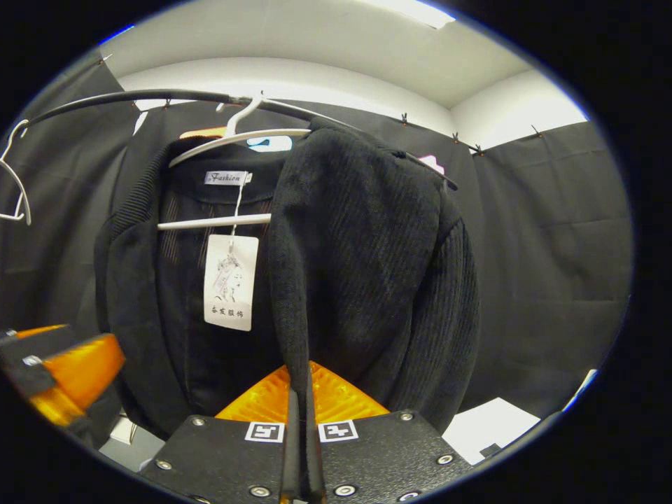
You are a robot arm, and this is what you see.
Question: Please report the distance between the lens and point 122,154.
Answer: 60.4 cm

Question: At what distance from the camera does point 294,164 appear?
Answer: 12.9 cm

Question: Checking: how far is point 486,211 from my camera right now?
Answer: 109.1 cm

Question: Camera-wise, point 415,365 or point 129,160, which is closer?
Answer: point 415,365

